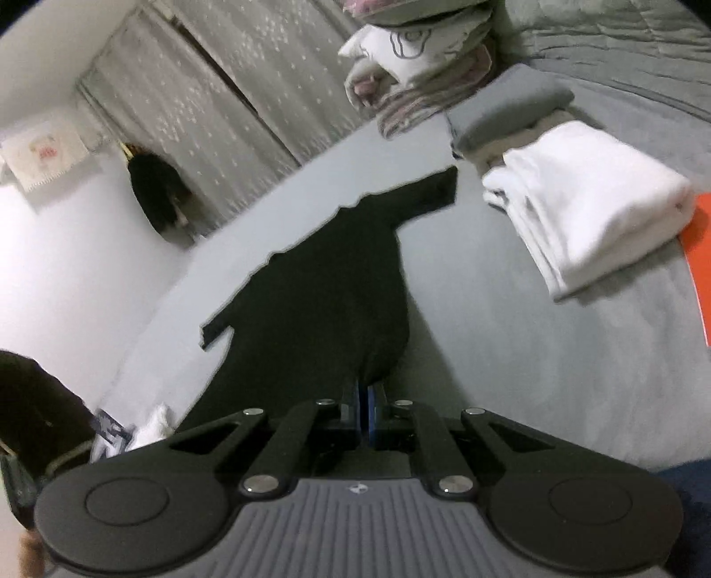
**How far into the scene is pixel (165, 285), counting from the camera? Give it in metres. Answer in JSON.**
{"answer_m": 2.398}

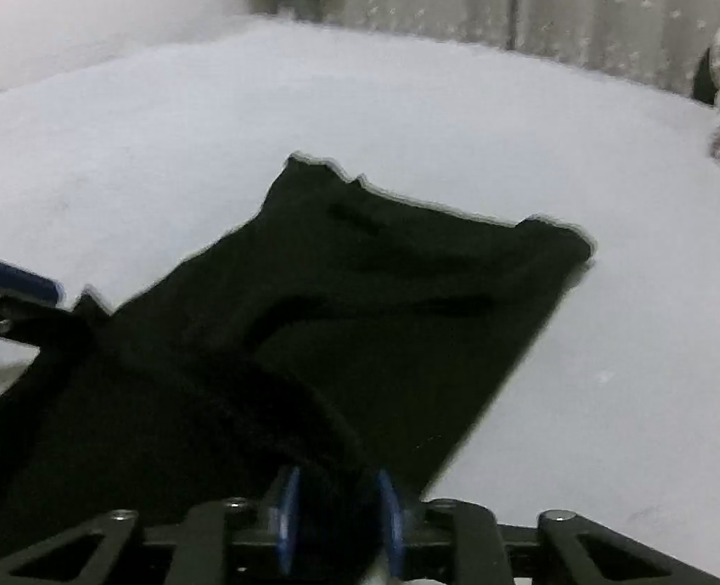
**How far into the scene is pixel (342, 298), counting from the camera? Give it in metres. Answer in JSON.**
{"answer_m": 0.258}

